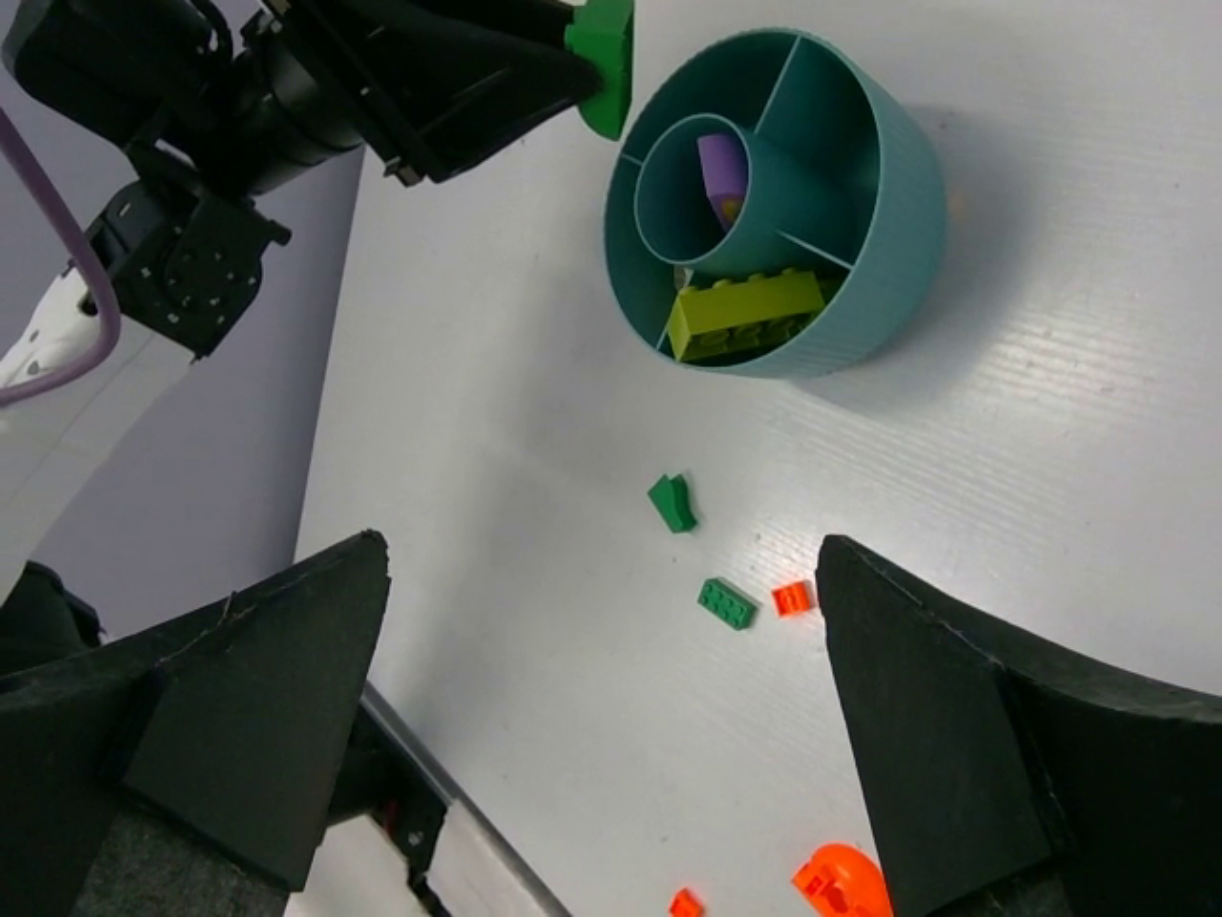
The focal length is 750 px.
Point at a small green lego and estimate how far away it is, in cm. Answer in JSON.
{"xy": [722, 600], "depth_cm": 43.8}
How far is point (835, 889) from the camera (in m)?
0.385
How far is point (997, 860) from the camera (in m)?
0.076
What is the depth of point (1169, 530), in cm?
29.8
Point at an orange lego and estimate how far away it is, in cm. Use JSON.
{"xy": [842, 883], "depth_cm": 38.4}
